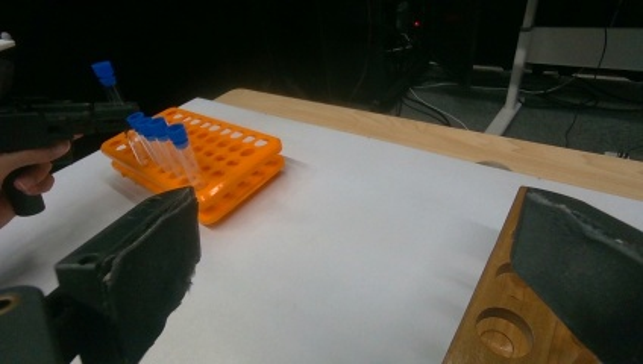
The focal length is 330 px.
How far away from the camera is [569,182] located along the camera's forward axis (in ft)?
1.14

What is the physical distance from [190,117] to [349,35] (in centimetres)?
117.3

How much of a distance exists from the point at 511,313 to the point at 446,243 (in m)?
0.14

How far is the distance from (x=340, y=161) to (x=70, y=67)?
93.2cm

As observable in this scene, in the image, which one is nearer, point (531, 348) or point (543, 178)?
point (531, 348)

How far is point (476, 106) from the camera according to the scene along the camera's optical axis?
5.494 feet

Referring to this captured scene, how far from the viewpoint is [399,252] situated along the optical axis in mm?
290

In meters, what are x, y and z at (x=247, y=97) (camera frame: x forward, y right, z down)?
(0.669, -0.147, -0.172)

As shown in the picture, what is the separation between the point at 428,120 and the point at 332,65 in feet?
1.79

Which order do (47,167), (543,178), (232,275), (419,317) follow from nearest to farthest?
(419,317)
(232,275)
(47,167)
(543,178)

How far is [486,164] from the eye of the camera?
0.39 m

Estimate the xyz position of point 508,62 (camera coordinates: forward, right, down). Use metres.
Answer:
(1.850, 1.067, -0.678)

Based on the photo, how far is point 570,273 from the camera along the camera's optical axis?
0.07 meters

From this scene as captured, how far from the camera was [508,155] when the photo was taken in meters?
0.40

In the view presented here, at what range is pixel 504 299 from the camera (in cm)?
15.5

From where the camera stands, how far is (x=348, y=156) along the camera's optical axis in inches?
16.41

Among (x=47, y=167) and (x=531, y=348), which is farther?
(x=47, y=167)
